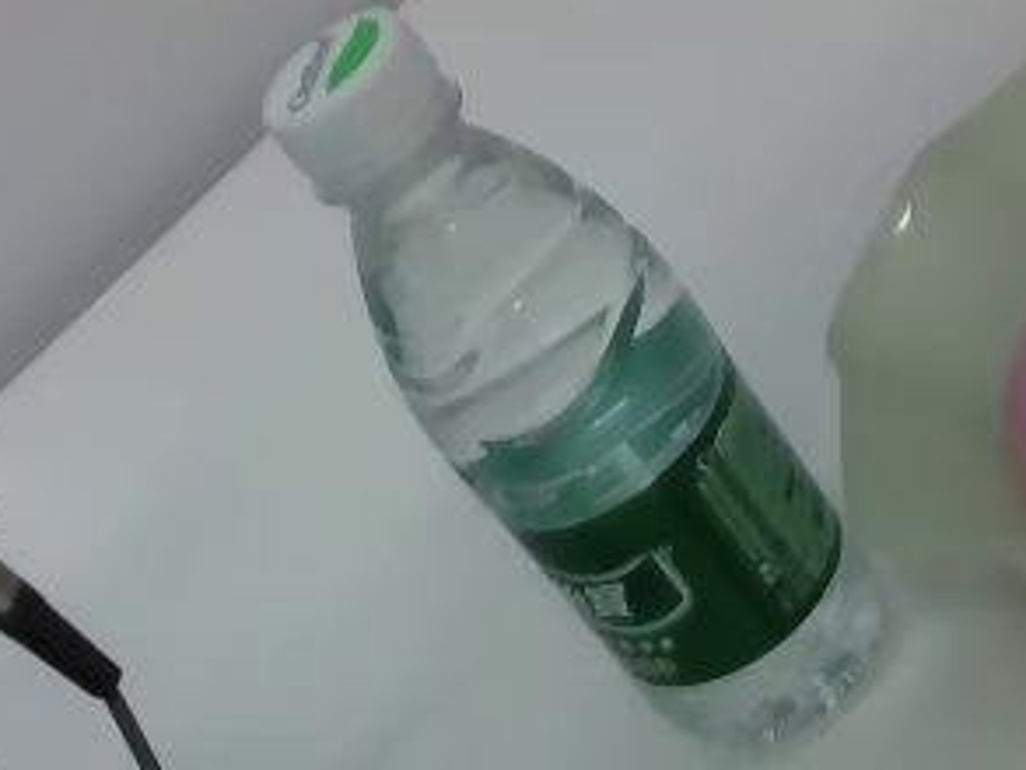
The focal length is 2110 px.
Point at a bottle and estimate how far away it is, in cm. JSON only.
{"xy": [551, 351], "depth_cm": 39.8}
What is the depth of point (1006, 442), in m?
0.439
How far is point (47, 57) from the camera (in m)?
0.822
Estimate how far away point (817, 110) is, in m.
0.629
